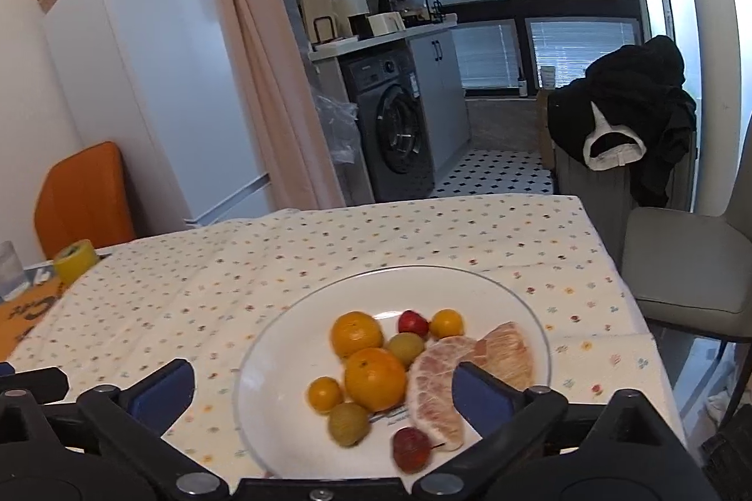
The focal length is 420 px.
1. To focus on the yellow-green fruit near (347, 421) instead of the yellow tape roll, should a photographer set the lens farther or nearer? Answer in JSON.
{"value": "nearer"}
2. Is the yellow tape roll neither left of the centre nor in the exact middle of the photo? Answer in JSON.
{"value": "no"}
3. Suppose the yellow-green fruit near (347, 421) leans over sideways onto the yellow tape roll. Which side of the yellow-green fruit near (347, 421) should be propped, right or left, camera's view? Answer in JSON.
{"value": "left"}
4. Would a student be correct in claiming the camera is closer to the yellow tape roll than to the yellow-green fruit near (347, 421)? Answer in JSON.
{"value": "no"}
